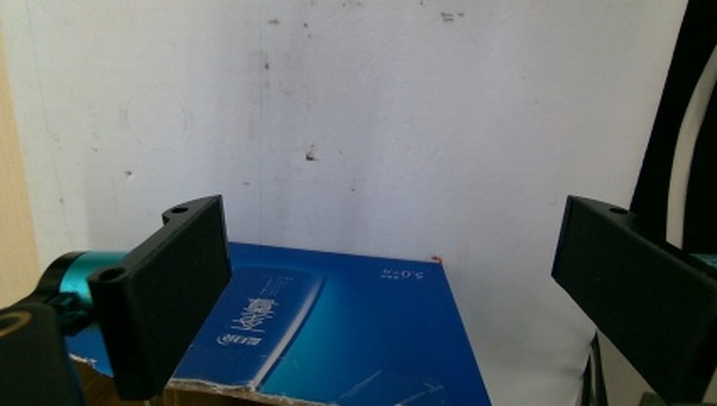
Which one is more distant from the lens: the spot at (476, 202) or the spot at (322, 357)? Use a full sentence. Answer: Comparing the spot at (476, 202) with the spot at (322, 357), the object at greater depth is the spot at (476, 202).
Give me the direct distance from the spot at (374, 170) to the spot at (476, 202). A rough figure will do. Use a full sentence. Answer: The spot at (476, 202) lies at a distance from the spot at (374, 170) of about 86 mm.
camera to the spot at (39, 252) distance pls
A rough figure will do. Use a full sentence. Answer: From where the picture was taken, the spot at (39, 252) is about 330 mm away.
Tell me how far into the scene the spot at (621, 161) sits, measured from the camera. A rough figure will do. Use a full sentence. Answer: Along the camera's viewing axis, the spot at (621, 161) is 282 mm out.
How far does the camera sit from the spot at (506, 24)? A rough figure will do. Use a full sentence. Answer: The z-distance from the camera to the spot at (506, 24) is 262 mm.
